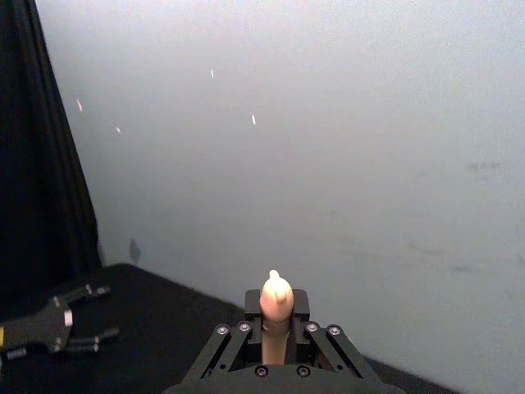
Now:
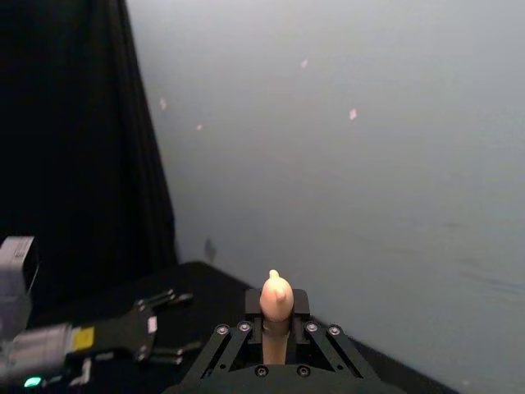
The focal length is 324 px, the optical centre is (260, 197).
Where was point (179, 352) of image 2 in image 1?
[96, 340]
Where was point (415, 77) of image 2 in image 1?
[300, 89]
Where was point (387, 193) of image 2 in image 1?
[285, 187]
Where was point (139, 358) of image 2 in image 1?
[54, 349]
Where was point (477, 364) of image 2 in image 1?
[358, 323]
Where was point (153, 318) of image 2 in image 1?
[69, 312]
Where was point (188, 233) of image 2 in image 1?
[111, 236]
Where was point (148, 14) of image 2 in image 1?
[59, 12]
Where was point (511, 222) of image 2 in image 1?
[372, 206]
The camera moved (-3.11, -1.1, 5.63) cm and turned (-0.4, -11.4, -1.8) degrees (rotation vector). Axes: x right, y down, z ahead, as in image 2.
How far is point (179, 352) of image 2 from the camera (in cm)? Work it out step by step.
Match in image 1: (96, 340)
Lens distortion: small
Corrected for the turn = (96, 340) rotated by (0.4, 11.4, 1.8) degrees = (167, 323)
Shift in y = 323 − 352 = -29 px
Pixels from centre = 323 − 197 = 126 px
Depth = (focal length × move down − pixels from centre × move ahead) ÷ shift = (324 × (-1.1) − 126 × 5.63) ÷ (-29) = (-356.4 − 709.38) ÷ (-29) = -1065.78 ÷ (-29) = 36.8 cm
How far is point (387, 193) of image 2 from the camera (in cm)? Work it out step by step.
Match in image 1: (285, 187)
Lens distortion: small
Corrected for the turn = (285, 187) rotated by (0.4, 11.4, 1.8) degrees = (352, 186)
Shift in x = 352 − 387 = -35 px
Pixels from centre = 352 − 260 = 92 px
Depth = (focal length × move right − pixels from centre × move ahead) ÷ shift = (324 × (-3.11) − 92 × 5.63) ÷ (-35) = (-1007.64 − 517.96) ÷ (-35) = -1525.6 ÷ (-35) = 43.6 cm
